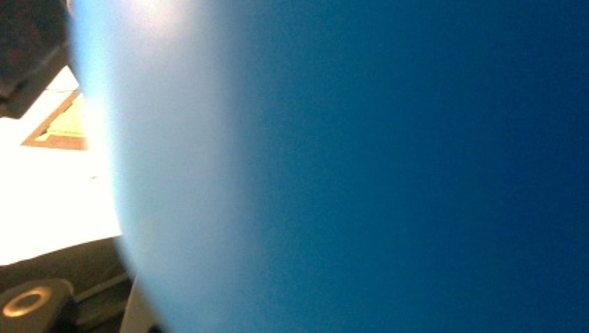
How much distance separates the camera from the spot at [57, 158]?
about 148.6 centimetres
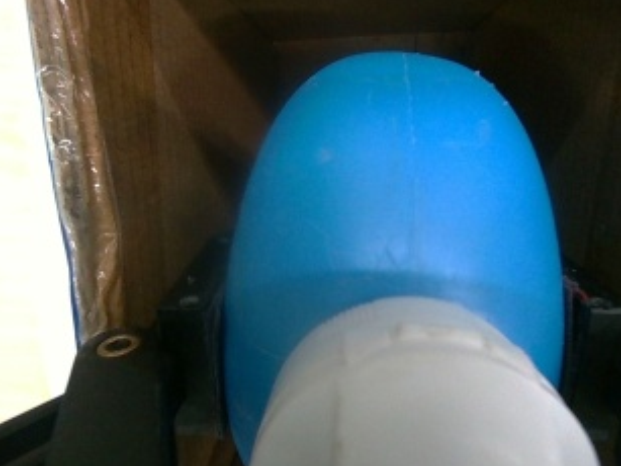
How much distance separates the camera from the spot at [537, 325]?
about 7.1 centimetres
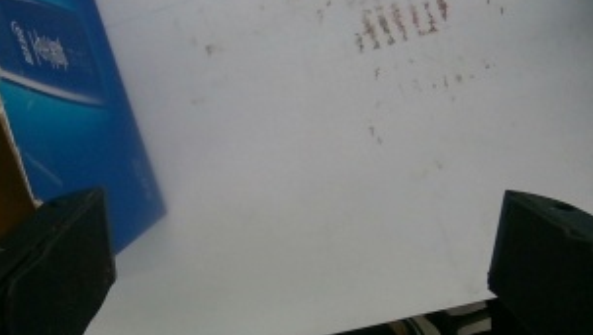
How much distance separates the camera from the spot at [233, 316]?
about 36.5 centimetres
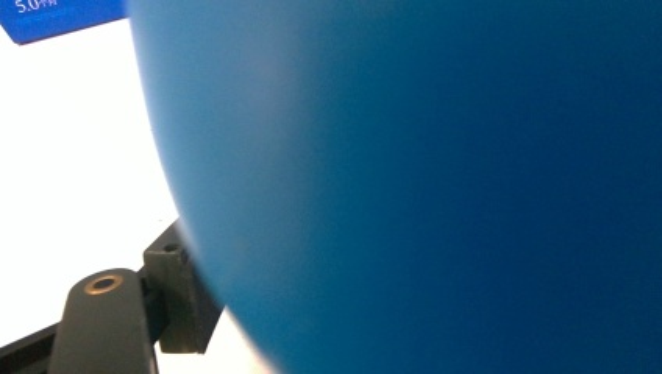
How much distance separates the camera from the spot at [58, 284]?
about 16.9 centimetres
